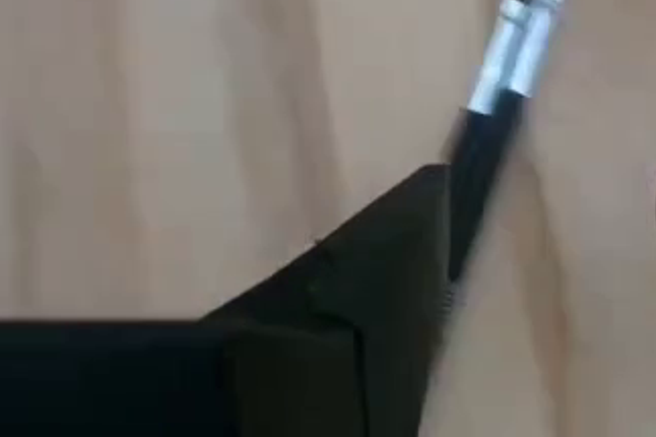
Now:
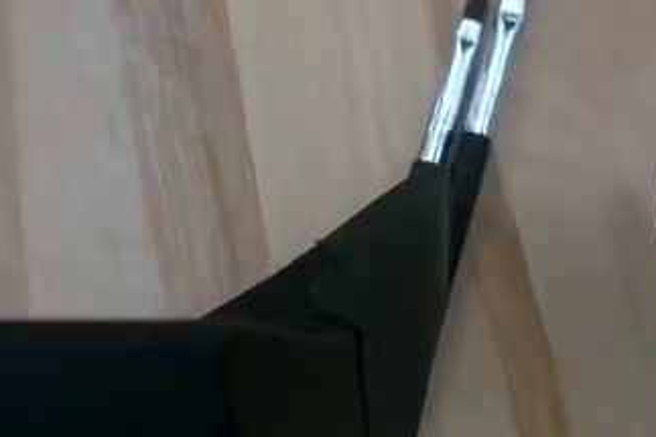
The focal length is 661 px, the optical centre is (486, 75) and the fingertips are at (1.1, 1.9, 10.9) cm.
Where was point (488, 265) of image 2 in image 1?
[517, 211]
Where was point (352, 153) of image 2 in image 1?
[414, 98]
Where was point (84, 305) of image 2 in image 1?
[183, 209]
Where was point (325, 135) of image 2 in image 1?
[392, 82]
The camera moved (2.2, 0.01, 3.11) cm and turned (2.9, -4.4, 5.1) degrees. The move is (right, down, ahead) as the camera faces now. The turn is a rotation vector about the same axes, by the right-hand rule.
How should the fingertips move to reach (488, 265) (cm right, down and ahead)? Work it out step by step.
In image 1: (517, 211)
Lens distortion: small
Without the rotation = (517, 211) rotated by (-2.9, 4.4, -5.1) degrees = (583, 242)
Shift in x = 583 − 488 = 95 px
Pixels from centre = 583 − 486 = 97 px
Depth = (focal length × move right − pixels from centre × move ahead) ÷ shift = (661 × 2.2 − 97 × 3.11) ÷ 95 = (1454.2 − 301.67) ÷ 95 = 1152.53 ÷ 95 = 12.1 cm
Right of the camera = (x − centre x) × depth ÷ focal length = (488 − 486) × 12.1 ÷ 661 = 0.0 cm
Down from the camera = (y − centre y) × depth ÷ focal length = (265 − 75) × 12.1 ÷ 661 = 3.5 cm
From the fingertips = (right, down, depth) − fingertips = (0.0, 3.5, 12.1) − (1.1, 1.9, 10.9) = (-1.1, 1.6, 1.2) cm
Would the fingertips close on that exact spot? no
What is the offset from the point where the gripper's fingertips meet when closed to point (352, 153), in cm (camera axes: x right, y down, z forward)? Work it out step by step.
In image 1: (414, 98)
Lens distortion: small
Without the rotation = (414, 98) rotated by (-2.9, 4.4, -5.1) degrees = (469, 135)
Shift in x = 469 − 352 = 117 px
Pixels from centre = 469 − 486 = -17 px
Depth = (focal length × move right − pixels from centre × move ahead) ÷ shift = (661 × 2.2 − (-17) × 3.11) ÷ 117 = (1454.2 − (-52.87)) ÷ 117 = 1507.07 ÷ 117 = 12.9 cm
Right of the camera = (x − centre x) × depth ÷ focal length = (352 − 486) × 12.9 ÷ 661 = -2.6 cm
Down from the camera = (y − centre y) × depth ÷ focal length = (153 − 75) × 12.9 ÷ 661 = 1.5 cm
From the fingertips = (right, down, depth) − fingertips = (-2.6, 1.5, 12.9) − (1.1, 1.9, 10.9) = (-3.7, -0.4, 2.0) cm
Would the fingertips close on that exact spot? no
